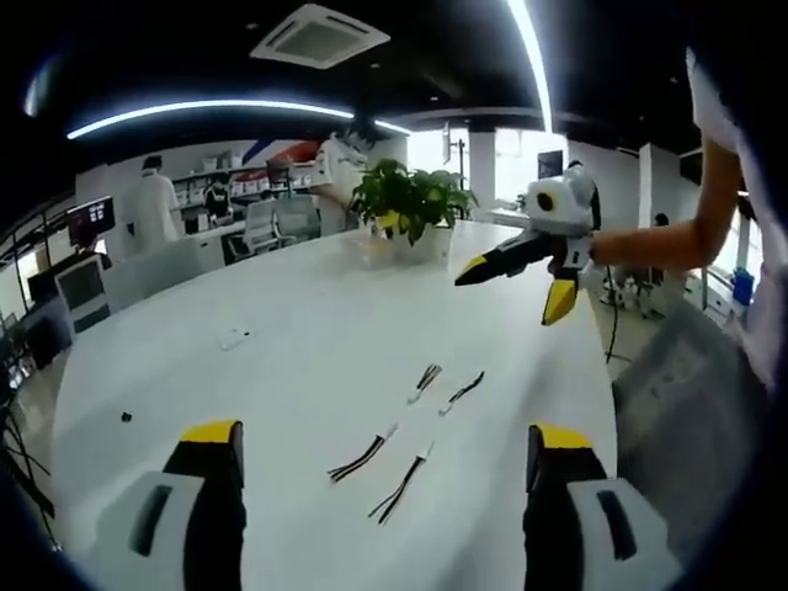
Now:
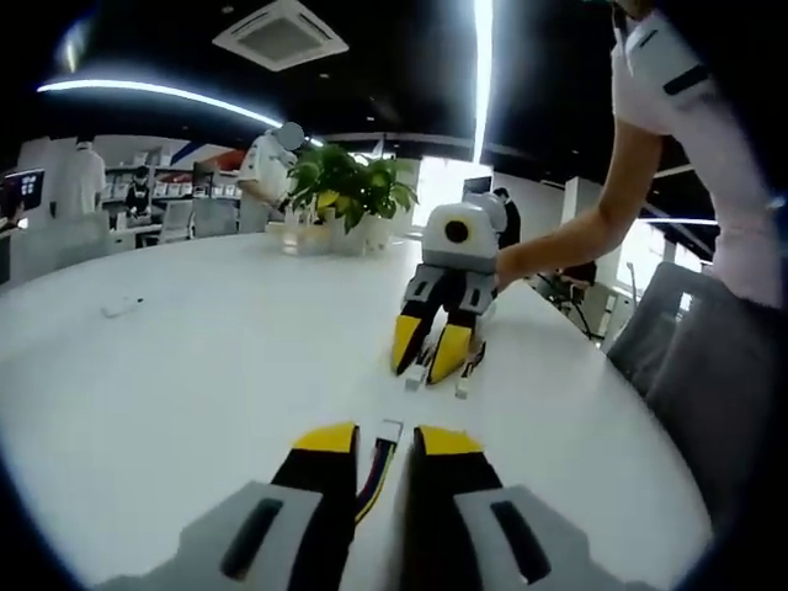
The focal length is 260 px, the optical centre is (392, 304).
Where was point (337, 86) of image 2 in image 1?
[392, 72]
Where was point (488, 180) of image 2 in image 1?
[559, 154]
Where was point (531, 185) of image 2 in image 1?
[606, 153]
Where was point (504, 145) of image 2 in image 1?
[572, 113]
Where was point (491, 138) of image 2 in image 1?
[558, 106]
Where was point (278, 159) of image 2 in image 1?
[347, 160]
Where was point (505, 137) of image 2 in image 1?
[572, 104]
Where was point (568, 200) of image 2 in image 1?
[643, 167]
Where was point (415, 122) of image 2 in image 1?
[480, 96]
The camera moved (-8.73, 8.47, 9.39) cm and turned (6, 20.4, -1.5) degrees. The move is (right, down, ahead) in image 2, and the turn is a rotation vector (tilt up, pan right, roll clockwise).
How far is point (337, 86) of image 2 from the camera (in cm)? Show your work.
Same point in image 1: (392, 72)
Lens distortion: too large to triangulate
Depth: about 288.8 cm
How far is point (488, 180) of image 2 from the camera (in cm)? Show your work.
Same point in image 1: (559, 154)
Lens distortion: too large to triangulate
Depth: about 253.5 cm
